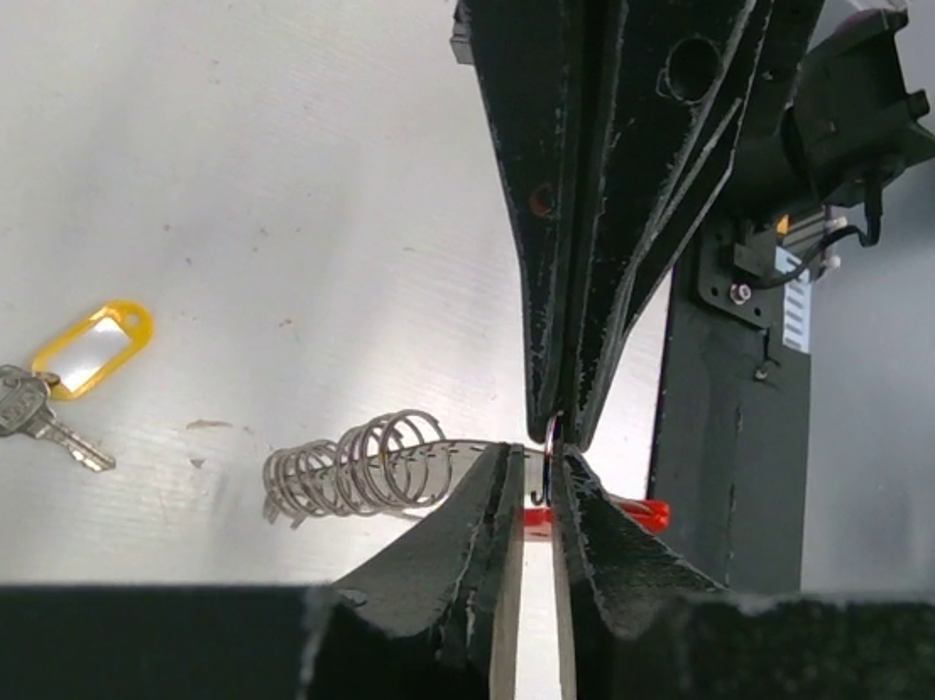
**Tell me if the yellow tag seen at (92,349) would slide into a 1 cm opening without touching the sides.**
No.

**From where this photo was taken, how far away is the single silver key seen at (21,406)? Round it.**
27 cm.

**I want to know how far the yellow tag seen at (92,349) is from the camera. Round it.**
29 cm.

